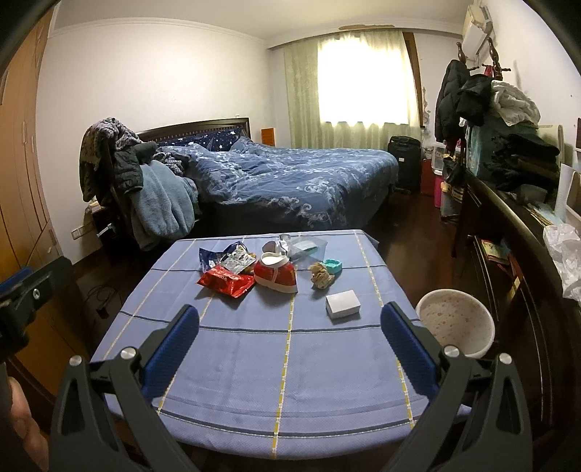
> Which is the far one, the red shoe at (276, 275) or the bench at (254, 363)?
The red shoe.
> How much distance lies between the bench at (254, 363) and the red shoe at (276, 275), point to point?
172 mm.
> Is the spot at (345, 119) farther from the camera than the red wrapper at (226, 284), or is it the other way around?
The spot at (345, 119).
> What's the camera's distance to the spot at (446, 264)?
1249 mm.
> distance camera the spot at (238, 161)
1119 mm.
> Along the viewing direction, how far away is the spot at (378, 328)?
314 mm.
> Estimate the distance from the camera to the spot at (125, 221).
809 mm.
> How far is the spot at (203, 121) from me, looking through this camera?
2332 mm.
